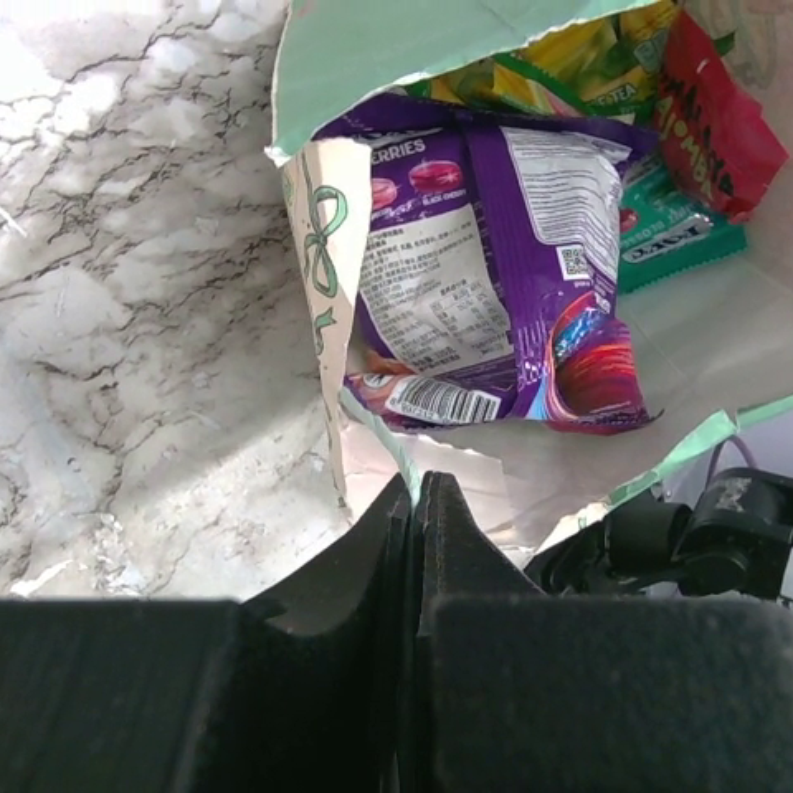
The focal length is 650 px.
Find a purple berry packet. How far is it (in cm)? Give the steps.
Location: (488, 322)
Edge pixels: (482, 421), (487, 112)
Size in the image = √((487 - 482)² + (421 - 112)²) = 309 px
Actual size ≈ 10.9 cm
Depth = focal length × actual size / size in the image = 650 × 10.9 / 309 = 22.9 cm
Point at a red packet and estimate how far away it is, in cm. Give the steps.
Location: (722, 156)
Edge pixels: (663, 68), (759, 200)
Size in the image = √((759 - 663)² + (200 - 68)²) = 163 px
Actual size ≈ 6.9 cm
Depth = focal length × actual size / size in the image = 650 × 6.9 / 163 = 27.5 cm
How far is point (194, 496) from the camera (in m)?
0.27
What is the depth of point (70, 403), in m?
0.24
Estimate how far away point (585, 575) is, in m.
0.51
